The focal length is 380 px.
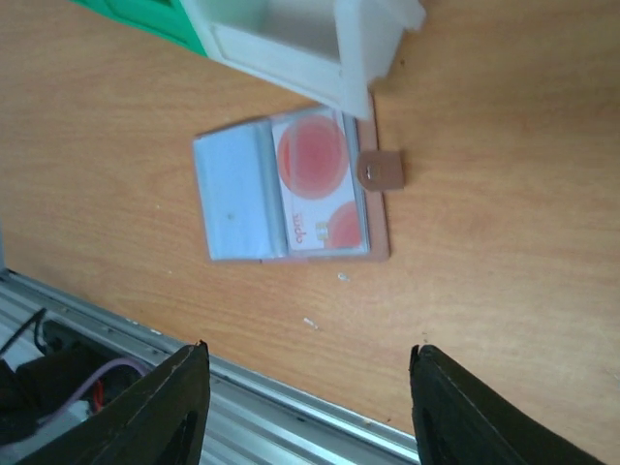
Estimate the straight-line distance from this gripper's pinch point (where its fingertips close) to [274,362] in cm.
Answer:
21.6

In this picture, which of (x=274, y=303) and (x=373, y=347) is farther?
(x=274, y=303)

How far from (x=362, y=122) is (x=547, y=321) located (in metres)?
0.148

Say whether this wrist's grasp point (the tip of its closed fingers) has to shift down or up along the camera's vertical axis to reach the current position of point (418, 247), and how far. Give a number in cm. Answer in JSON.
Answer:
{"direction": "up", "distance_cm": 2.3}

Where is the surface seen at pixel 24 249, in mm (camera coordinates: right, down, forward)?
(-386, 27, 514)

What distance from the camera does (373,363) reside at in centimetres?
25.2

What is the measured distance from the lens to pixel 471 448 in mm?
65

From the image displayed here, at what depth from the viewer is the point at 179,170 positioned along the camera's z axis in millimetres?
325

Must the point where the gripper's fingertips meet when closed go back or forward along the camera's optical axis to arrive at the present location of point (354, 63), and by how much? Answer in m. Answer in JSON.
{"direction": "forward", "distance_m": 0.075}

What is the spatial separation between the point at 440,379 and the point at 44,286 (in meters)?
0.569

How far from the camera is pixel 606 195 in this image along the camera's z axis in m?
0.174

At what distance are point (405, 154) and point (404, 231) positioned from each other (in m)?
0.045

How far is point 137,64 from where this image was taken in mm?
336

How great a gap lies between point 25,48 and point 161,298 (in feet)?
1.118

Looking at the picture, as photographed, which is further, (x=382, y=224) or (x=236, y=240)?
(x=236, y=240)

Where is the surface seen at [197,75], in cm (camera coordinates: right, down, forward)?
(-8.7, -12.2, 30.0)

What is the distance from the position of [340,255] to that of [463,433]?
178mm

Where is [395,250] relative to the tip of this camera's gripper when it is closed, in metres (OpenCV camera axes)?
(0.053, -0.021, 0.137)

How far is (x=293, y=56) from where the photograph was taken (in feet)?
0.661

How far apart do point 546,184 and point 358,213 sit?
0.099 m

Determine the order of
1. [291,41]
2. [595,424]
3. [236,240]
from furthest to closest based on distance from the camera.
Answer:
[236,240]
[291,41]
[595,424]

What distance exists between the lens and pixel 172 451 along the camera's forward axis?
0.080 m

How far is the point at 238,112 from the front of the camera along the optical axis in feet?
0.925

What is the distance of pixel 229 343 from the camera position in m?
0.323

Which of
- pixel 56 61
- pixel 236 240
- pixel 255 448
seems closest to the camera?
pixel 236 240

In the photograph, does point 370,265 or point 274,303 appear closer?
point 370,265

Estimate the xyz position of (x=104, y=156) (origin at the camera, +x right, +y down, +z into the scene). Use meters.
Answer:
(-0.205, -0.074, 0.382)
